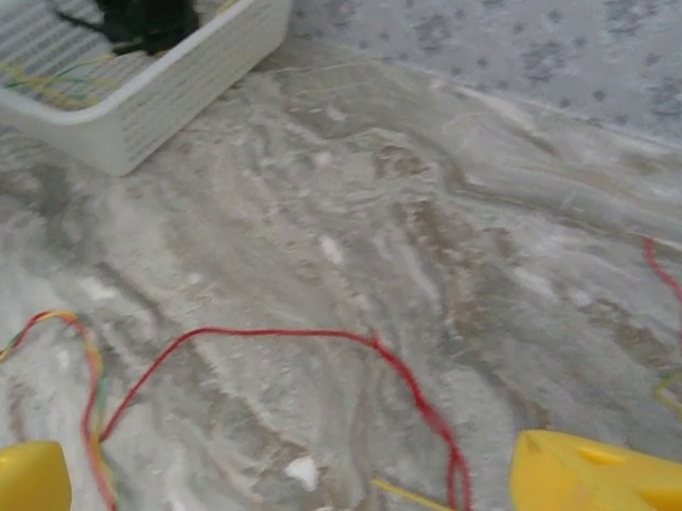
- Splitting the image down the middle and listing items per half, on which half's list, right or left, does the white perforated plastic basket seen at (145, 96) appear?
= left
- Which side of centre, right or left, is the only one the part of the white perforated plastic basket seen at (145, 96) is present in?
= left
- Turning the photo 90 degrees so its left edge becomes the bottom, would the marble seen at (353, 192) be below or above the gripper?
= above
- If you push the marble seen at (353, 192) sideways from its left side, as seen from the camera, does it move away from the gripper or toward the gripper?
= away from the gripper
